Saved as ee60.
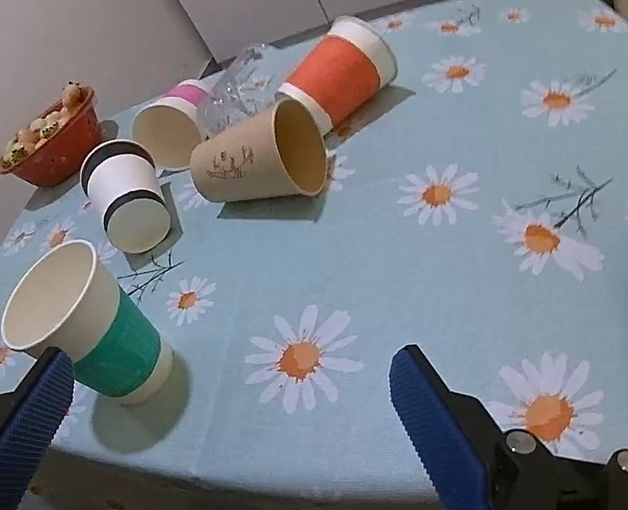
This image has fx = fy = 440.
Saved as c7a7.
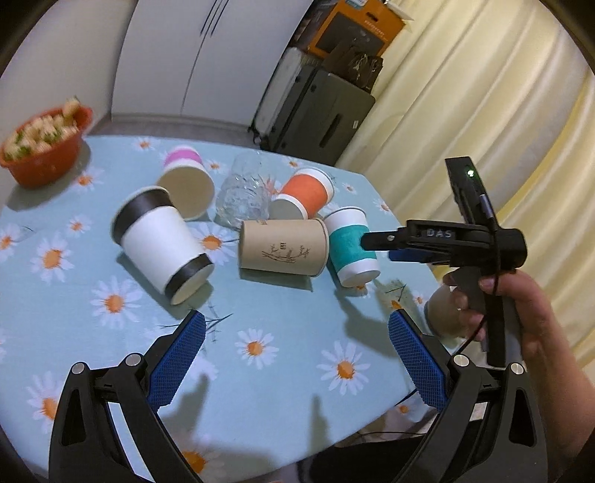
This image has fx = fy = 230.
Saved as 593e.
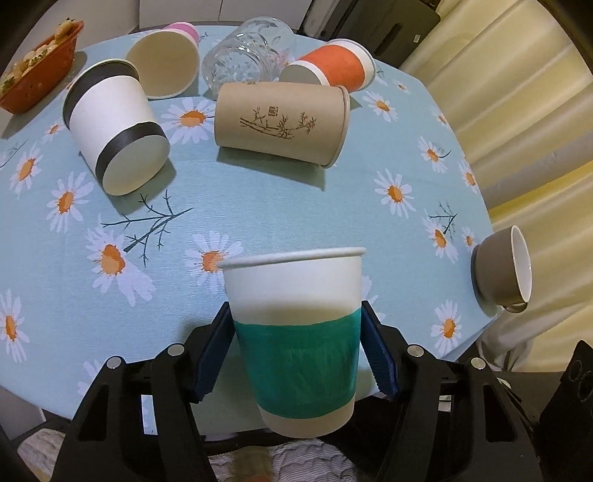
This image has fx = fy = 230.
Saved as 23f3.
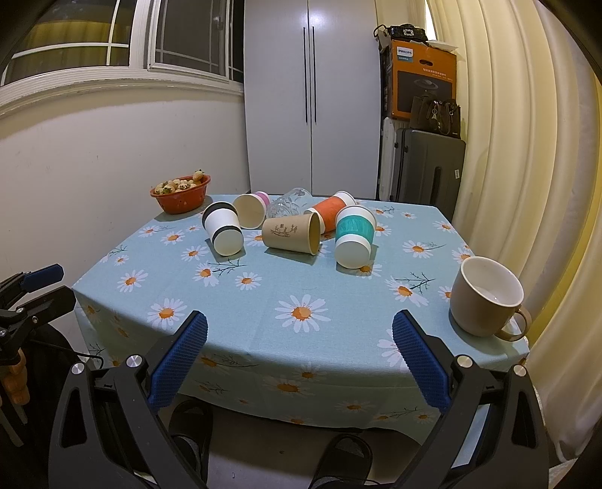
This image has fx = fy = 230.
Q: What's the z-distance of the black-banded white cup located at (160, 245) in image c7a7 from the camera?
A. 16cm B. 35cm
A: A
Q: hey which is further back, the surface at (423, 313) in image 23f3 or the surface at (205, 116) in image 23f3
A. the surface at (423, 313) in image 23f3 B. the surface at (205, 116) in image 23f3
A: B
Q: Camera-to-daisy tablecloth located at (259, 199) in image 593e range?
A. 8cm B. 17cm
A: B
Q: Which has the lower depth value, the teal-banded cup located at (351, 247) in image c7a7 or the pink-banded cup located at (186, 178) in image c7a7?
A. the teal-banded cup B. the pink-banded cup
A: B
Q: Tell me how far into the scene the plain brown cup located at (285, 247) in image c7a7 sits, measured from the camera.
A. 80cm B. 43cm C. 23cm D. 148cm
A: C
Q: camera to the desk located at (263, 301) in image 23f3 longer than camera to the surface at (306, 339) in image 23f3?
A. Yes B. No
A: A
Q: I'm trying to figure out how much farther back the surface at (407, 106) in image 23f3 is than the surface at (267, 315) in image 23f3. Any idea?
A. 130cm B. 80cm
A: B
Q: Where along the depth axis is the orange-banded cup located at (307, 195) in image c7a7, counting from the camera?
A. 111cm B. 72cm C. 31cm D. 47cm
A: C
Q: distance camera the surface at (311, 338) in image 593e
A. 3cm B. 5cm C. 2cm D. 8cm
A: D
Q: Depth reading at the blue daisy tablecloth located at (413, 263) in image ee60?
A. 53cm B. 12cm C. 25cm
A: C
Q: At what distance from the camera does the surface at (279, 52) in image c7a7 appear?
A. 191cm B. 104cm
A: B
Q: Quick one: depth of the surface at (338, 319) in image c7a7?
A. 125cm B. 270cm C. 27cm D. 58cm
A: C
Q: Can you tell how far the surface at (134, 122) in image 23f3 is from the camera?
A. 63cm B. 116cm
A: A
